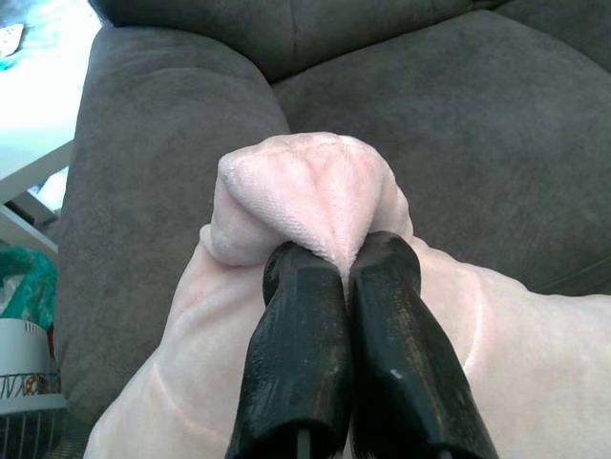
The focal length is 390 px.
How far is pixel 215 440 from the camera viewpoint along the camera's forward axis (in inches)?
4.96

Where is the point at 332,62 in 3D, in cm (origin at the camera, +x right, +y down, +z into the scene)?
(5.0, -29.0, 67.1)

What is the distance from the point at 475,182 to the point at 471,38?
1.061 ft

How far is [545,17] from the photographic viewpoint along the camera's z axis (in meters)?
0.67

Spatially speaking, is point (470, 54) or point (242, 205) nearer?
point (242, 205)

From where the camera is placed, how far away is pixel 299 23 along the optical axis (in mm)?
632

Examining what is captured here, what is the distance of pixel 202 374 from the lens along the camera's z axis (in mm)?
131

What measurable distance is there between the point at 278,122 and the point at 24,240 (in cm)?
70.7

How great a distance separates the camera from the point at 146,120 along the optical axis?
43.5 cm

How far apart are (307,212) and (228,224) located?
0.03 m

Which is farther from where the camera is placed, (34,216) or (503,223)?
(34,216)

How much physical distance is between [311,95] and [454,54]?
23.6cm

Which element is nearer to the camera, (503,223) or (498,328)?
(498,328)

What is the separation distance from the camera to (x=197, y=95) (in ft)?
1.56

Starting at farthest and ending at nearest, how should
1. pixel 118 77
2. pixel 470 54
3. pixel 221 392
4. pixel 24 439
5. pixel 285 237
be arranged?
1. pixel 470 54
2. pixel 118 77
3. pixel 24 439
4. pixel 221 392
5. pixel 285 237

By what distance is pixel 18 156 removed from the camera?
0.82m

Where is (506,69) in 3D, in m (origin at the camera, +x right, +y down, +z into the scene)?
(0.299, -0.235, 0.562)

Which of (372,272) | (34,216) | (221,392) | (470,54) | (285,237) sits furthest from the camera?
(34,216)

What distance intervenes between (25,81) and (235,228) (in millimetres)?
1196

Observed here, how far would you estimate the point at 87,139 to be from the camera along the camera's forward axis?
0.45m

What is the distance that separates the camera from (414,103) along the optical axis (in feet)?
1.79

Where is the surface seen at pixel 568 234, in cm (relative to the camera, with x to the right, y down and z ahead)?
(30.6, 0.7, 44.0)

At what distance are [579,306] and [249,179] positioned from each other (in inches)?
6.34
